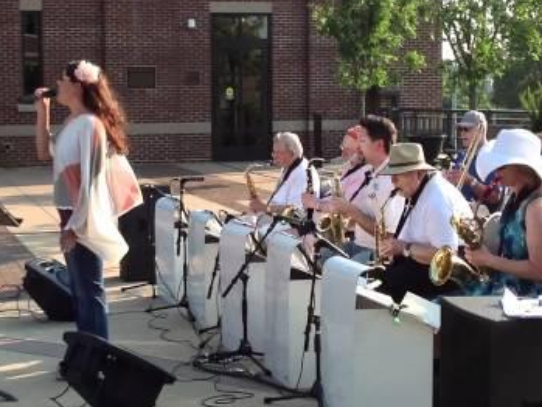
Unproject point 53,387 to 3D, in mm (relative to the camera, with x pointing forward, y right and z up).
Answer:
(7182, -1408, -1192)

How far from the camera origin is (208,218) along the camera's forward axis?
8.86 metres

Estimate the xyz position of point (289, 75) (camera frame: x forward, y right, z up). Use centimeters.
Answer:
(2576, 43, 295)

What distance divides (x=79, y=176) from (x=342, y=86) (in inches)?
698

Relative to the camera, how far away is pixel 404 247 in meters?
6.76

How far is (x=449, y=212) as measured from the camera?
6.69 metres

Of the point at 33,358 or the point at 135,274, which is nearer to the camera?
the point at 33,358

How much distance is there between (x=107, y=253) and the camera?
22.2ft

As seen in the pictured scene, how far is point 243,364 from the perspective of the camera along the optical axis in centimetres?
768

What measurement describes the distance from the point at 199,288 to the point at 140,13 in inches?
662

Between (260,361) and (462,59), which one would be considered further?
(462,59)

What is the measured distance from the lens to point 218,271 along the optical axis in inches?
331

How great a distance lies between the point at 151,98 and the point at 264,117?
2.72 meters

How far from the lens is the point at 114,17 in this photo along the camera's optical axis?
24583 mm

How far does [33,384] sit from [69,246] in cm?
112

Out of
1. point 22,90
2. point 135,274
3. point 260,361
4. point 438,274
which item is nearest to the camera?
point 438,274

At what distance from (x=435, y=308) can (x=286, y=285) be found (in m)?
1.09

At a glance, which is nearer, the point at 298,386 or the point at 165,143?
the point at 298,386

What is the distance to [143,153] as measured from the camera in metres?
25.2

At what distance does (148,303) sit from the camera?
32.5 feet

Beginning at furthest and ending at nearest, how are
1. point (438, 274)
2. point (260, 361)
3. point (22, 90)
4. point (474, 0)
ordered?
point (22, 90) → point (474, 0) → point (260, 361) → point (438, 274)

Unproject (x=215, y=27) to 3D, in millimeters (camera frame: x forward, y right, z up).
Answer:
(25420, -1276, 4018)

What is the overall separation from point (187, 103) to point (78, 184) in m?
18.7
